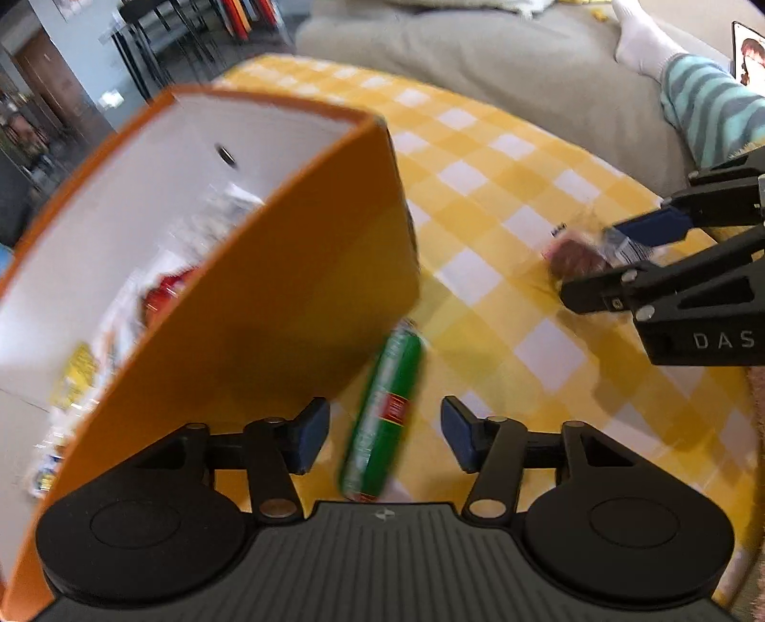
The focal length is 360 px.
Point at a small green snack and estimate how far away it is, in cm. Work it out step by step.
Location: (378, 428)
Edges: (361, 405), (403, 417)
Apparent size = sqrt((403 - 361)**2 + (417 - 405)**2) = 44 px
True size ~ 2.0 cm
Distance from the camera = focal length * true size / apparent size = 360 * 2.0 / 44 = 16.4 cm
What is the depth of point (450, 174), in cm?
23.9
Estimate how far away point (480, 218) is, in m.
0.216
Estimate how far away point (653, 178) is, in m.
0.297
